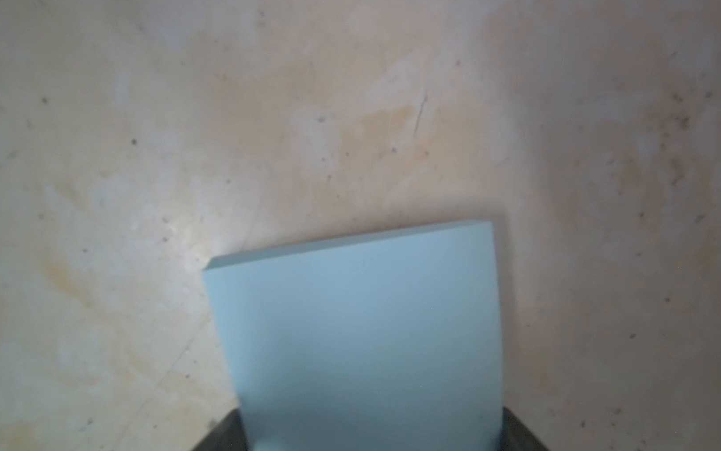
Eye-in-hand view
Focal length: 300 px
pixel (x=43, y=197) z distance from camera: 9 cm
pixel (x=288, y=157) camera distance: 8 cm
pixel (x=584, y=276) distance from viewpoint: 8 cm
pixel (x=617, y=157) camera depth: 8 cm
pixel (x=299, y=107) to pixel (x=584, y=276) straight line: 9 cm
